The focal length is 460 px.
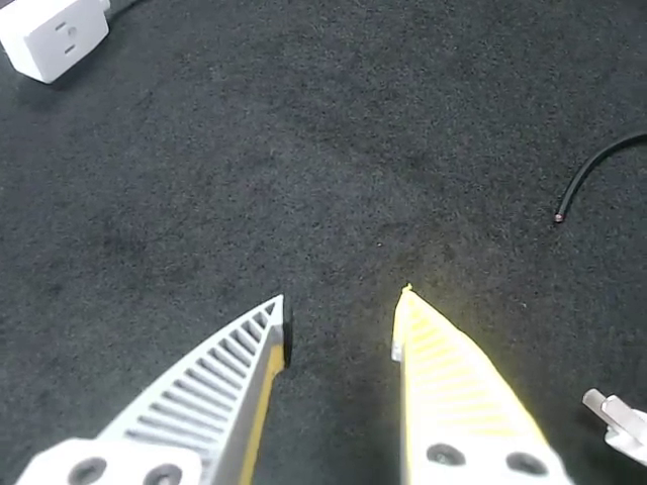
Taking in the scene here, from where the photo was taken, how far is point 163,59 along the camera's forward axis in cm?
23.1

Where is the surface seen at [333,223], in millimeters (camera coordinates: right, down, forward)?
(8, -6, 189)

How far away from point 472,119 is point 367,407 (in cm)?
14.0

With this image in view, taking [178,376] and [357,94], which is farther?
[357,94]

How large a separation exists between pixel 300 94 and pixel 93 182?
4.00 inches

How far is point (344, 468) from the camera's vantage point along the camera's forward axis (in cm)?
14.6

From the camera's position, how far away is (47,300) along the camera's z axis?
0.170m

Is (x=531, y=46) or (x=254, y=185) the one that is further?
(x=531, y=46)

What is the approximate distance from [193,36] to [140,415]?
207 millimetres

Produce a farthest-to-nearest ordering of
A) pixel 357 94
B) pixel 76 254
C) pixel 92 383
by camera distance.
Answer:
1. pixel 357 94
2. pixel 76 254
3. pixel 92 383

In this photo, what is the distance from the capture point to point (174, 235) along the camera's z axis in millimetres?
184

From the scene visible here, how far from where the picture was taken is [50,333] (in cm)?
16.5

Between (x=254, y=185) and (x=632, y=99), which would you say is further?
(x=632, y=99)

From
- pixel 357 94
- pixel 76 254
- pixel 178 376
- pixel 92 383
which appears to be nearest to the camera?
pixel 178 376

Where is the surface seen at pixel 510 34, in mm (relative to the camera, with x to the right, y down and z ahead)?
(104, -107, 244)

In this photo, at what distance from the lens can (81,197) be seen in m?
0.191

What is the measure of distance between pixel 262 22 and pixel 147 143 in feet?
0.312

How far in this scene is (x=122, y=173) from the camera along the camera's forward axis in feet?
0.648

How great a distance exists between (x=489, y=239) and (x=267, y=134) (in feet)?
0.349

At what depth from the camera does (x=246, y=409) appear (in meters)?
0.094

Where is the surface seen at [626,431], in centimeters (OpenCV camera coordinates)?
(9.8, 6.1, 14.3)

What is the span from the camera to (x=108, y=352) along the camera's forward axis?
162mm

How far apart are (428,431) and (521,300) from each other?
4.23 inches
